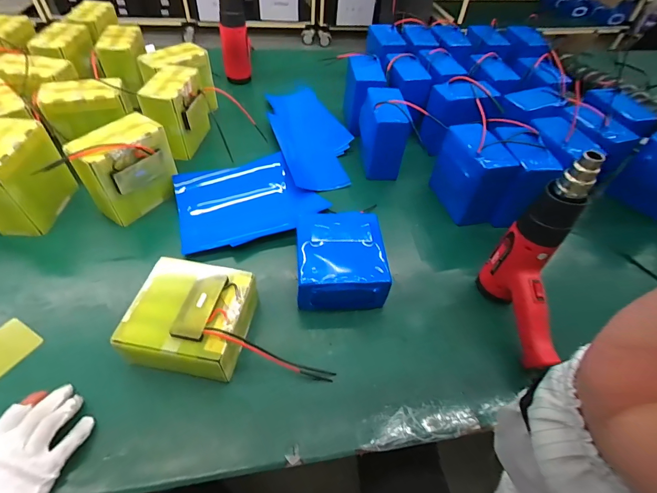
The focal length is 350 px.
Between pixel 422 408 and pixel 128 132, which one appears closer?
pixel 422 408

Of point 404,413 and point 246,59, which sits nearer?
point 404,413

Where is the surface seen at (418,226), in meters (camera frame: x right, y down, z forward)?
(0.183, -0.040, 0.711)

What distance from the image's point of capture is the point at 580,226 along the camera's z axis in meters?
0.713

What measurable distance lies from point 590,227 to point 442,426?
53.6cm

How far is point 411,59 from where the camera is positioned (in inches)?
32.99

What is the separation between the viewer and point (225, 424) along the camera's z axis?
443 mm

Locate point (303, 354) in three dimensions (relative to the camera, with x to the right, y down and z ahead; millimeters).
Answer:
(-38, 161, 521)

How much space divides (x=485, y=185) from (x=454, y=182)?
7.0 centimetres

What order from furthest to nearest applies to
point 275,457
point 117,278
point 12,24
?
point 12,24 > point 117,278 > point 275,457

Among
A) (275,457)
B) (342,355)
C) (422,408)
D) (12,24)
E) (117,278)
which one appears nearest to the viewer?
(275,457)

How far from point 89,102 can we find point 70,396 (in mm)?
521

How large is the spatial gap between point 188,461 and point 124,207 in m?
0.426

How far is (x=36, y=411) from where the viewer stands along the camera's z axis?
16.25 inches

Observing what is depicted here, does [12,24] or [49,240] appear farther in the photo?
[12,24]

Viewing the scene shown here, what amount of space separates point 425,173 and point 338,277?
1.278 feet

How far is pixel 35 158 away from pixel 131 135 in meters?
0.166

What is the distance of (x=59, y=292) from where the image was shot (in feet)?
1.838

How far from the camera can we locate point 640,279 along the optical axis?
66.0cm

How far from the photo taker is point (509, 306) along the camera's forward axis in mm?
557

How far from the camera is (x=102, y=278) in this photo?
0.577 metres

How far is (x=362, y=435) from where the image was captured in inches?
17.45

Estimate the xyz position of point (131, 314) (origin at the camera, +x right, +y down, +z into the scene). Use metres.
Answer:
(-0.256, 0.088, 0.453)
